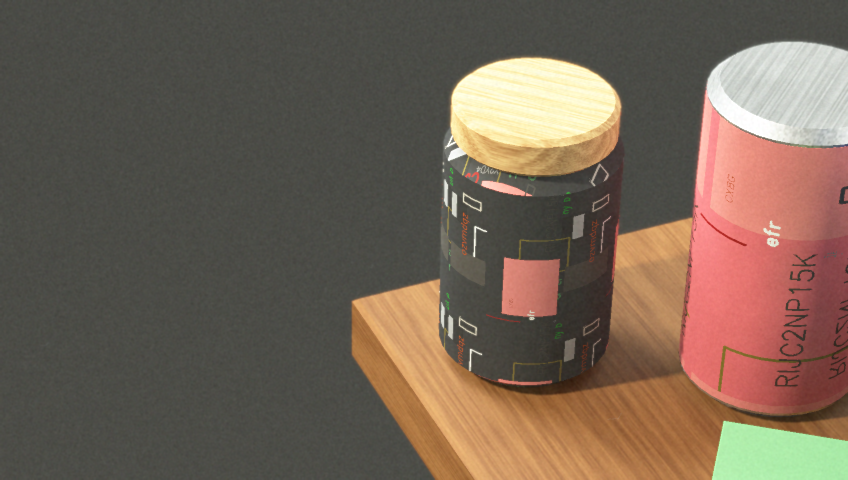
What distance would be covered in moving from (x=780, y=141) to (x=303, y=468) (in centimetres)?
106.7

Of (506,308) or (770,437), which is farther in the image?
(506,308)

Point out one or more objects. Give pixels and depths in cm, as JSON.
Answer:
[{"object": "can", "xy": [771, 233], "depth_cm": 72.4}]

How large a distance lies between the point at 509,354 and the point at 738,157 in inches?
4.48

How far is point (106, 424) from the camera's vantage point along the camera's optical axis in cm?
176.7

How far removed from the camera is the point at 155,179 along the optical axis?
207.2cm

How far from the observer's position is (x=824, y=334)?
748 mm

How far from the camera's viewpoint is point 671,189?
81.60 inches

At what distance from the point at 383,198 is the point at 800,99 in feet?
4.408

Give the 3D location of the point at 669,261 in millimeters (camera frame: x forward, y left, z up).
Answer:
(851, -98, -9)

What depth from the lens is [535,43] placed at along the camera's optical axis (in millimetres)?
2304

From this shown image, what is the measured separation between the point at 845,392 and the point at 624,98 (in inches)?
57.17

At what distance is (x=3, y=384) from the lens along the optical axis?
1808 mm

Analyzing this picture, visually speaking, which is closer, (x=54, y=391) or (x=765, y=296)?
(x=765, y=296)

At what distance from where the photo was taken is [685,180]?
82.13 inches

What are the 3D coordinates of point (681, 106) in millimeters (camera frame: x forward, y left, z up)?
(2201, -265, 137)

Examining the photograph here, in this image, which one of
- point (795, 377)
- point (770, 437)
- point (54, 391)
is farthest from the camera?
point (54, 391)

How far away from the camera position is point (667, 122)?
2.175 meters
